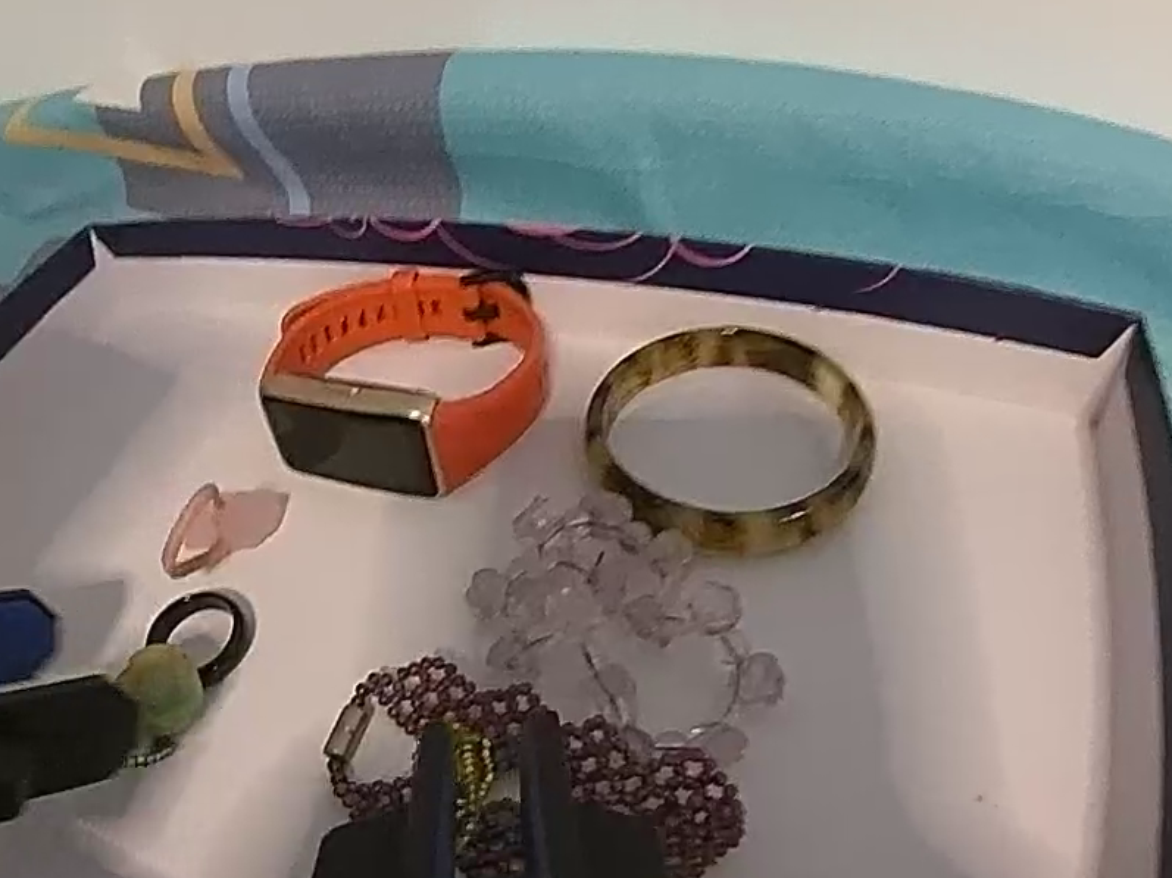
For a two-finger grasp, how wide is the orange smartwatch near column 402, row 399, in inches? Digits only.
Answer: 2.5
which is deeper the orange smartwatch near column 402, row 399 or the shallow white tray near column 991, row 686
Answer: orange smartwatch
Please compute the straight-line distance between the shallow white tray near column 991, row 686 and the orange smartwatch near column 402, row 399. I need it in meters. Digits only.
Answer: 0.125
